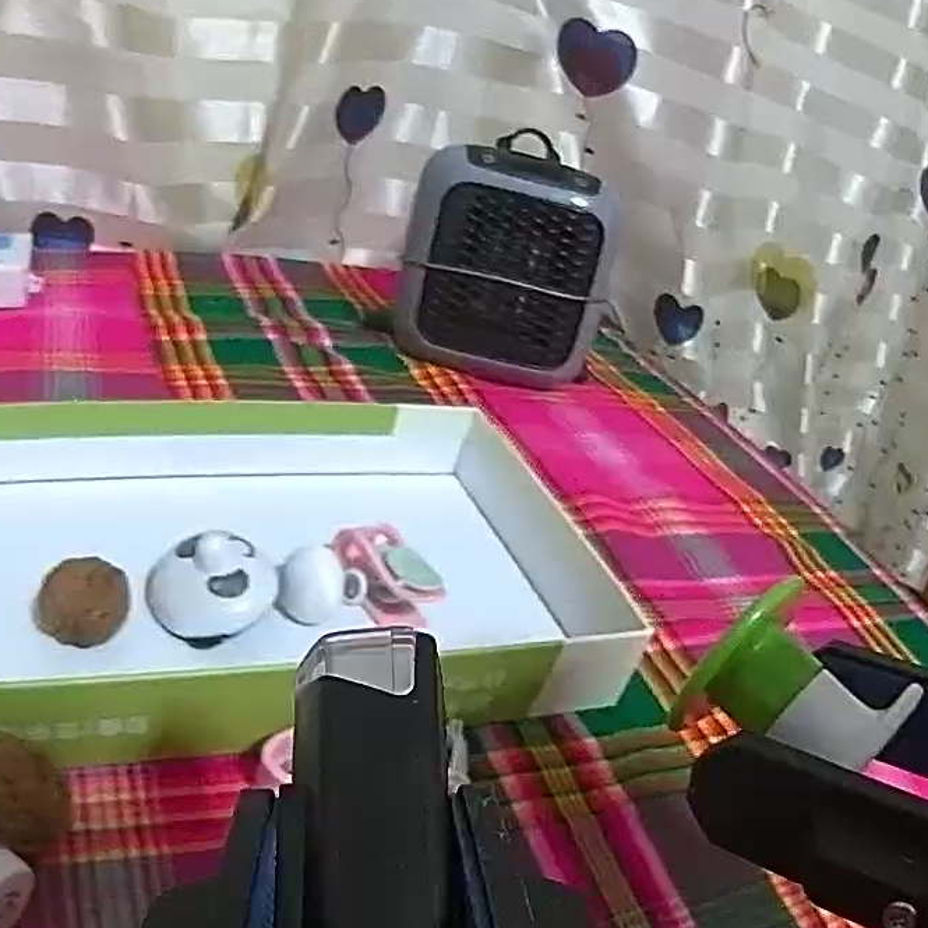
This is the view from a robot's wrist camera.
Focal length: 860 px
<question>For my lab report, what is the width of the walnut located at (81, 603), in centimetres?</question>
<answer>2.8 centimetres</answer>
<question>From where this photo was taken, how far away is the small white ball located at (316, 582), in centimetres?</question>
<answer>28.0 centimetres</answer>
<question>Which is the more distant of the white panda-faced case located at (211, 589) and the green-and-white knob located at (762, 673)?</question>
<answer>The white panda-faced case</answer>
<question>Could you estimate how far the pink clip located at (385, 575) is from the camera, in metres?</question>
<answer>0.290 metres</answer>
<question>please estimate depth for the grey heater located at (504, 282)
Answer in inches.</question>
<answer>17.9 inches</answer>
